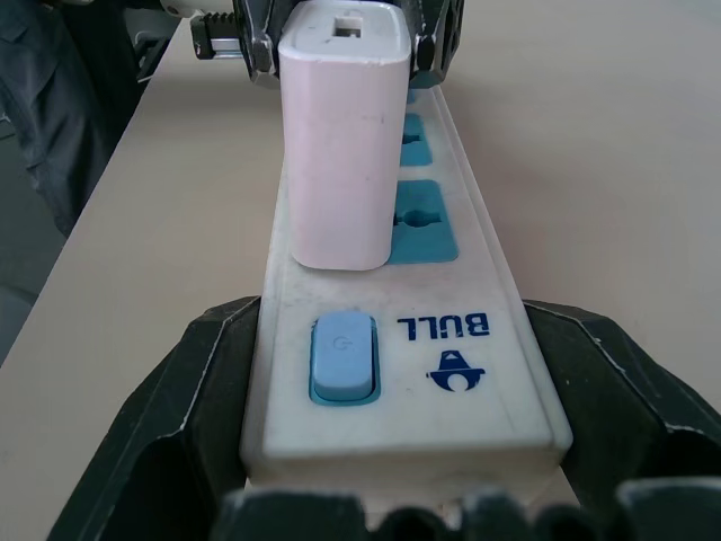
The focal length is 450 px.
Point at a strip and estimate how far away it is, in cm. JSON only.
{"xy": [395, 372], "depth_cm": 8.2}
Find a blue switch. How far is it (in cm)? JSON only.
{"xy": [344, 357], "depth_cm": 8.0}
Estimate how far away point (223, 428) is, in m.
0.068
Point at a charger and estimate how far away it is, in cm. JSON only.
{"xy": [341, 135], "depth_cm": 7.9}
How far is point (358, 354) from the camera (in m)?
0.081
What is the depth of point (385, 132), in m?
0.079
